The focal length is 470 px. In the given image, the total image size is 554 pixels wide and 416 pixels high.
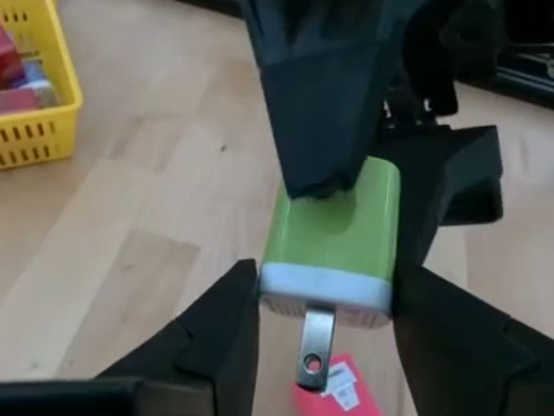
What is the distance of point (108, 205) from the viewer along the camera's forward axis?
1.053 feet

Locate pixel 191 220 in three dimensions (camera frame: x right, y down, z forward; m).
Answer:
(-0.059, 0.008, 0.326)

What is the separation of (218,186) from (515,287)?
8.95 inches

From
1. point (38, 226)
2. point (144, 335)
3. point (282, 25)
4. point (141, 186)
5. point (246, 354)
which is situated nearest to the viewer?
point (246, 354)

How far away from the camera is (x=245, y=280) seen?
94mm

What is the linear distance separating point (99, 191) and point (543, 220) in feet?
1.145

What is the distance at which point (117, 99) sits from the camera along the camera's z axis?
38.5cm

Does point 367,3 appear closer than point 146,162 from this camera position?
Yes

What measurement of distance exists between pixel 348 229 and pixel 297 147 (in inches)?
0.78

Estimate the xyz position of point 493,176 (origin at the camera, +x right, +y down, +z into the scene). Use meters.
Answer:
(0.070, -0.010, 0.152)

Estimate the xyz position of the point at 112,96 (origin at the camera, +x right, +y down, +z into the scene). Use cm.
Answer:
(-13.6, -9.2, 38.6)

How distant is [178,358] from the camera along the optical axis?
64 mm

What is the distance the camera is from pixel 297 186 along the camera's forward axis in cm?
9.0

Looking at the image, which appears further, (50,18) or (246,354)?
(50,18)

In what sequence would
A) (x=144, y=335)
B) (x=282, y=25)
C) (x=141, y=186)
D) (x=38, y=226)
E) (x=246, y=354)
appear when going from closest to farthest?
1. (x=246, y=354)
2. (x=282, y=25)
3. (x=144, y=335)
4. (x=38, y=226)
5. (x=141, y=186)

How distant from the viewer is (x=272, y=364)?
27.5 centimetres

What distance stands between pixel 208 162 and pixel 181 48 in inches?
5.73

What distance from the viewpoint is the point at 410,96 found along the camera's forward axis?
0.508ft

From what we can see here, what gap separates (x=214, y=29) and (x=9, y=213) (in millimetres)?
271

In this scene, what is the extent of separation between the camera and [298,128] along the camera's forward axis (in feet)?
0.307

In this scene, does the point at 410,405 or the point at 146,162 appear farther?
the point at 146,162

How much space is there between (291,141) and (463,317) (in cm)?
4.4

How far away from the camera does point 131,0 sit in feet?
1.560
